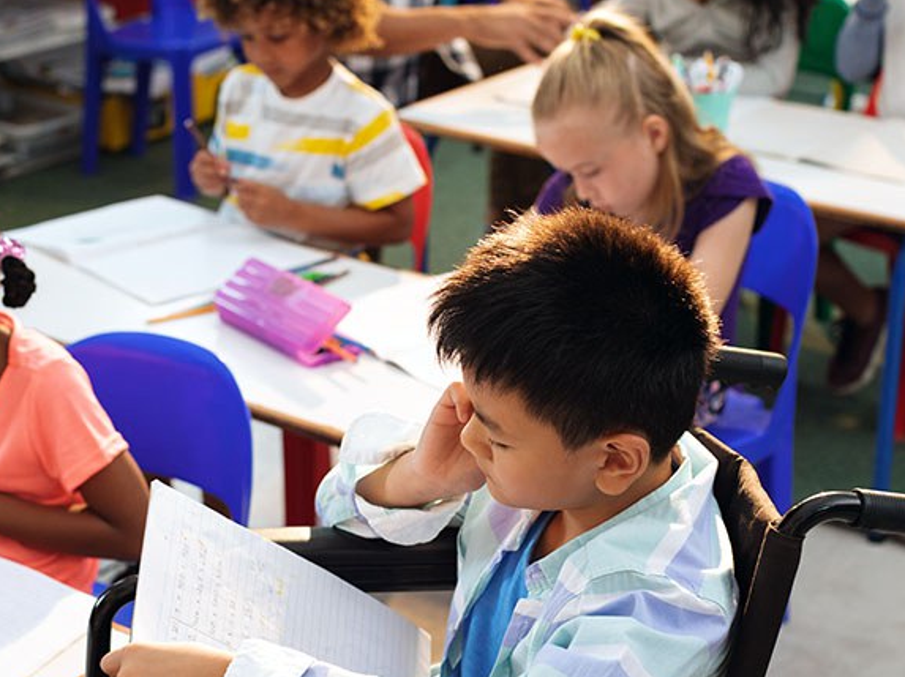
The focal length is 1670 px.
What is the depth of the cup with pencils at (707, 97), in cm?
312.1
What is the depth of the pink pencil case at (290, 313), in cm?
241.4
